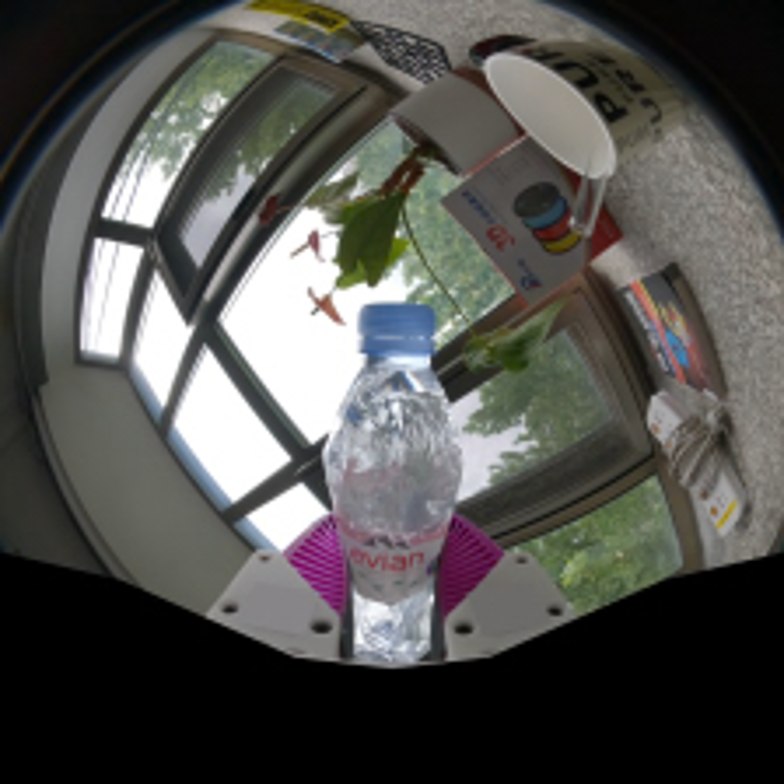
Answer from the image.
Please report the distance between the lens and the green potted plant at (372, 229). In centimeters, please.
39.6
